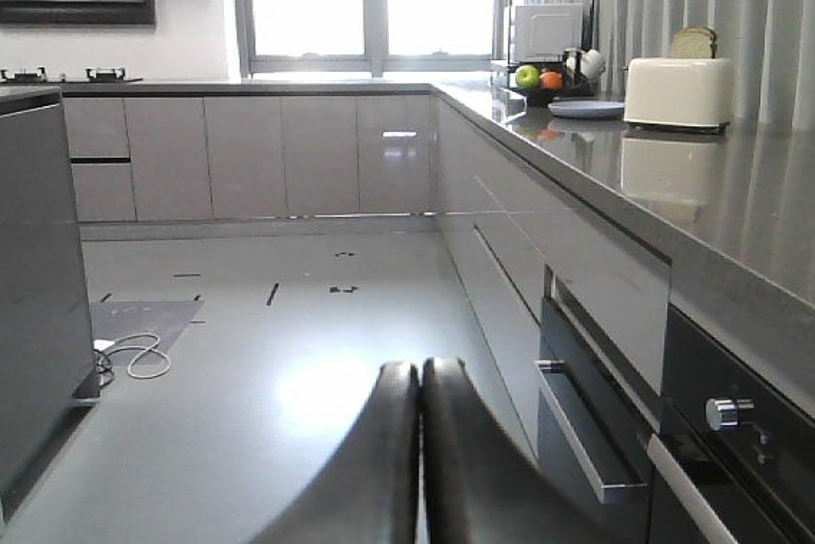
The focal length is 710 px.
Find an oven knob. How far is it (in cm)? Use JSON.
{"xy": [726, 412], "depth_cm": 68.7}
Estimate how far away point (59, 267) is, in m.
1.930
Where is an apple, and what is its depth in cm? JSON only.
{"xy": [525, 75], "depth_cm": 231.3}
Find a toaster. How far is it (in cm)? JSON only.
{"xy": [672, 92], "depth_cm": 159.1}
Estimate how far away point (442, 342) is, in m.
2.539
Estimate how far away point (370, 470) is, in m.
0.082
